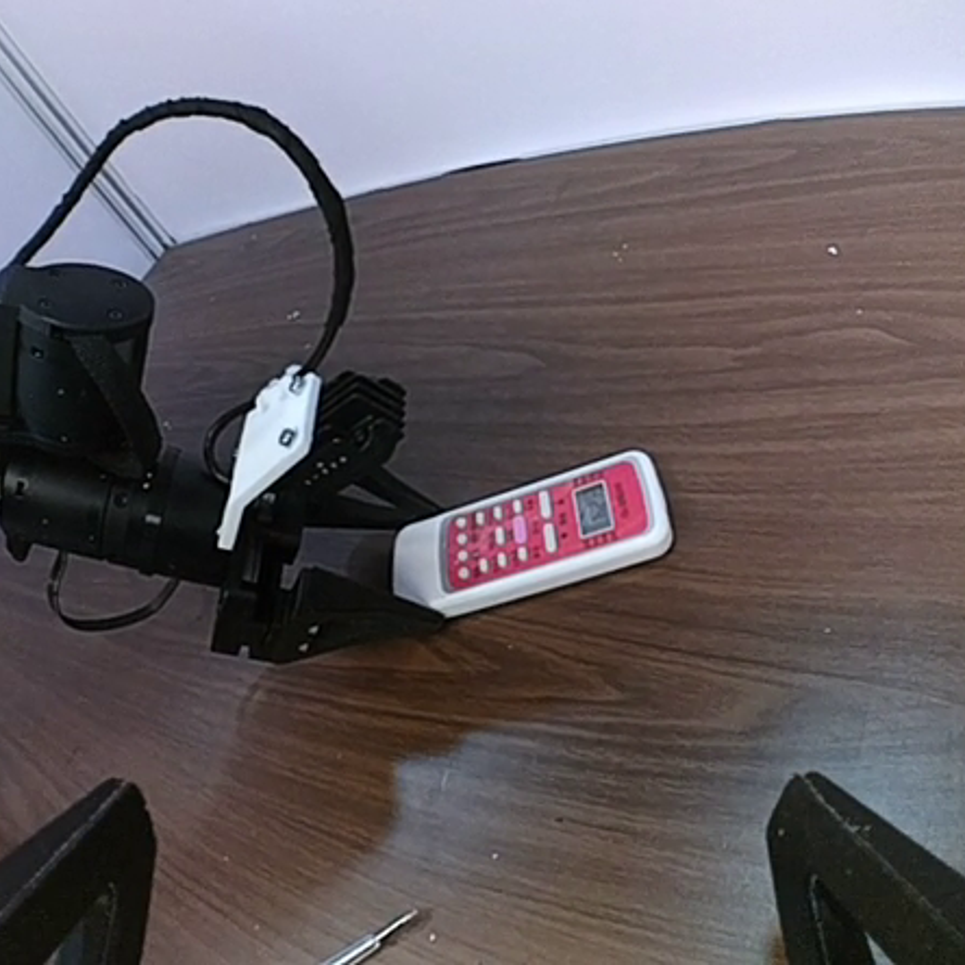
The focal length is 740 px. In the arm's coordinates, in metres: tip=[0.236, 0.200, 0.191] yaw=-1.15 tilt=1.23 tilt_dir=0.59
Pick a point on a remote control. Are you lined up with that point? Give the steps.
Remote control: pixel (579, 524)
Going straight down, the gripper lands at: (700, 920)
Gap right in the picture ≈ -0.021 m
Gap up in the picture ≈ 0.171 m
Picture right, in the arm's axes = (cos(yaw), sin(yaw)) = (cos(-1.15), sin(-1.15)) = (0.408, -0.913)
Picture up, in the arm's axes = (-sin(yaw), cos(yaw)) = (0.913, 0.408)
Move = gap right × picture right + gap up × picture up = -0.021 × (0.408, -0.913) + 0.171 × (0.913, 0.408) = (0.148, 0.089) m
New position = tip + move = (0.236, 0.200) + (0.148, 0.089) = (0.384, 0.289) m
Distance to move = √(0.148² + 0.089²) = 0.173 m
Lined up (within 0.02 m)? 0.173 ≥ 0.02, so no
